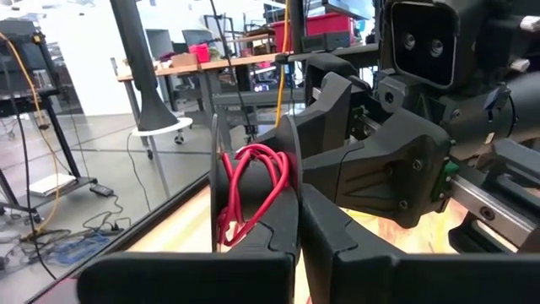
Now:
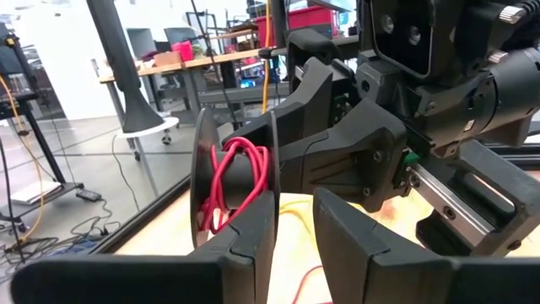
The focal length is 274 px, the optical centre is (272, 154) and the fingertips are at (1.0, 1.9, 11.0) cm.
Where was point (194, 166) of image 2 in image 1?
[213, 174]
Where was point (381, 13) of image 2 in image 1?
[402, 31]
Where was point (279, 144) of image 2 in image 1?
[303, 152]
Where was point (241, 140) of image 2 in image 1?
[259, 147]
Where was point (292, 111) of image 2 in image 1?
[312, 118]
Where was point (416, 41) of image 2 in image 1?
[438, 54]
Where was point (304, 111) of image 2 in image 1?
[325, 119]
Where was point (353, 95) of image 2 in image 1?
[372, 106]
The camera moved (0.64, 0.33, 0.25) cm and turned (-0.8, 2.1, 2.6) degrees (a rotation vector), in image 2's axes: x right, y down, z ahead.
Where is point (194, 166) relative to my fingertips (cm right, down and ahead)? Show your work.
In image 1: (213, 174)
Lens distortion: small
Corrected for the turn = (213, 174) rotated by (0.8, -2.1, -2.6) degrees = (203, 173)
Parallax in x = 203 - 194 = 9 px, too small to triangulate
Depth by eye ≈ 12.1 cm
Right of the camera = (x - centre x) · depth / focal length = (194 - 272) · 12.1 / 274 = -3.4 cm
Down from the camera = (y - centre y) · depth / focal length = (166 - 154) · 12.1 / 274 = 0.5 cm
Offset = (right, down, depth) - fingertips = (-3.4, 0.5, 12.1) - (1.0, 1.9, 11.0) = (-4.4, -1.4, 1.1) cm
Between the fingers? no
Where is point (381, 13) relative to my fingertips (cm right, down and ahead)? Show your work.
In image 1: (402, 31)
Lens distortion: small, but the parallax is too slight for a reliable depth
Depth by eye ≈ 14.6 cm
Right of the camera = (x - centre x) · depth / focal length = (381 - 272) · 14.6 / 274 = 5.8 cm
Down from the camera = (y - centre y) · depth / focal length = (13 - 154) · 14.6 / 274 = -7.5 cm
Offset = (right, down, depth) - fingertips = (5.8, -7.5, 14.6) - (1.0, 1.9, 11.0) = (4.8, -9.4, 3.6) cm
Between the fingers? no
